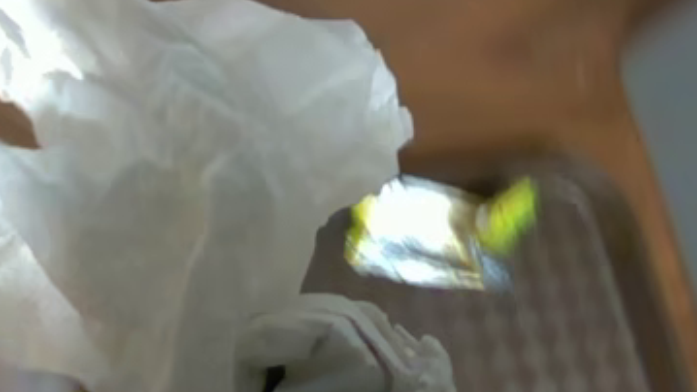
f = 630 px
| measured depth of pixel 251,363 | 9.6 cm |
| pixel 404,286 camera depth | 34.1 cm |
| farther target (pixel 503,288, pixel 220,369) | Pixel 503,288 |
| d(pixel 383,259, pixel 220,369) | 23.9 cm |
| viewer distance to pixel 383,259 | 33.2 cm |
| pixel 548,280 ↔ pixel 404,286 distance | 8.0 cm |
